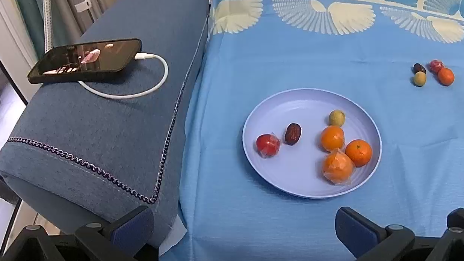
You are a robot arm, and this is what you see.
Of the pale blue plate at x=295, y=171 and the plastic-wrapped red tomato at x=268, y=143, which object has the smaller physical size? Return JSON.
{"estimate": "plastic-wrapped red tomato"}

Measured against the phone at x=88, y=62, does the plastic-wrapped red tomato at x=268, y=143 sit left or right in the frame? Return JSON.
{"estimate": "right"}

Which way along the image's horizontal axis does the phone need to go to meet the pale blue plate at x=295, y=171? Reply with left or right. Return JSON.
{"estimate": "right"}

In the frame, which way do you look from the pale blue plate at x=295, y=171 to find the phone: down or up? Return JSON.
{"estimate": "up"}

Toward the plastic-wrapped red tomato at x=268, y=143, does the phone need to move up or down in the image? Return JSON.
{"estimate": "down"}

